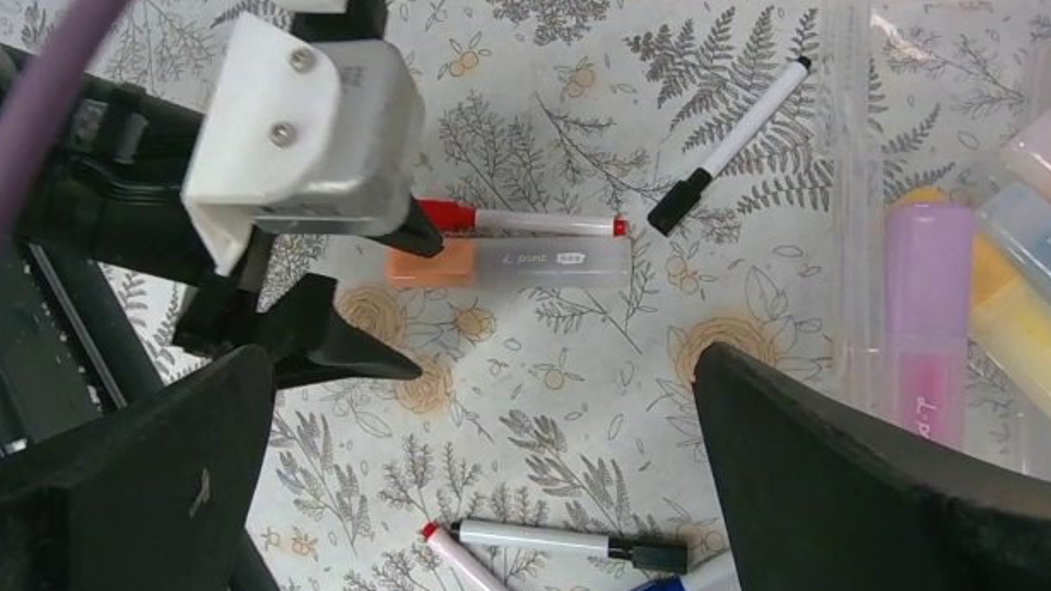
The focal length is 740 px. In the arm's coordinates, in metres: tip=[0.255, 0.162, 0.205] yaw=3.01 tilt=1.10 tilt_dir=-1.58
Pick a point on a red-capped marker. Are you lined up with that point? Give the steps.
Red-capped marker: at (487, 586)
Going straight down, the gripper lands at: (584, 398)
Gap right in the picture ~ -0.045 m
Gap up in the picture ~ -0.083 m
Picture right, in the arm's axes = (cos(yaw), sin(yaw)) = (cos(3.01), sin(3.01)) = (-0.991, 0.131)
Picture up, in the arm's axes = (-sin(yaw), cos(yaw)) = (-0.131, -0.991)
Move = gap right * picture right + gap up * picture up = -0.045 * (-0.991, 0.131) + (-0.083) * (-0.131, -0.991) = (0.055, 0.076) m
New position = tip + move = (0.255, 0.162) + (0.055, 0.076) = (0.310, 0.238) m
Distance to move = sqrt(0.055**2 + 0.076**2) = 0.094 m
Lined up (within 0.02 m)? 0.094 >= 0.02, so no
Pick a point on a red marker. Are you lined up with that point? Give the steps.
Red marker: at (452, 217)
Going straight down, the gripper lands at: (584, 398)
Gap right in the picture ~ -0.061 m
Gap up in the picture ~ 0.086 m
Picture right, in the arm's axes = (cos(yaw), sin(yaw)) = (cos(3.01), sin(3.01)) = (-0.991, 0.131)
Picture up, in the arm's axes = (-sin(yaw), cos(yaw)) = (-0.131, -0.991)
Move = gap right * picture right + gap up * picture up = -0.061 * (-0.991, 0.131) + 0.086 * (-0.131, -0.991) = (0.049, -0.093) m
New position = tip + move = (0.255, 0.162) + (0.049, -0.093) = (0.304, 0.069) m
Distance to move = sqrt(0.049**2 + (-0.093)**2) = 0.105 m
Lined up (within 0.02 m)? 0.105 >= 0.02, so no
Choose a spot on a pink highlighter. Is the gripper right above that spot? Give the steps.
Pink highlighter: at (930, 228)
Going straight down, the gripper lands at: (584, 398)
Gap right in the picture ~ 0.115 m
Gap up in the picture ~ 0.044 m
Picture right, in the arm's axes = (cos(yaw), sin(yaw)) = (cos(3.01), sin(3.01)) = (-0.991, 0.131)
Picture up, in the arm's axes = (-sin(yaw), cos(yaw)) = (-0.131, -0.991)
Move = gap right * picture right + gap up * picture up = 0.115 * (-0.991, 0.131) + 0.044 * (-0.131, -0.991) = (-0.120, -0.029) m
New position = tip + move = (0.255, 0.162) + (-0.120, -0.029) = (0.135, 0.133) m
Distance to move = sqrt((-0.120)**2 + (-0.029)**2) = 0.123 m
Lined up (within 0.02 m)? 0.123 >= 0.02, so no
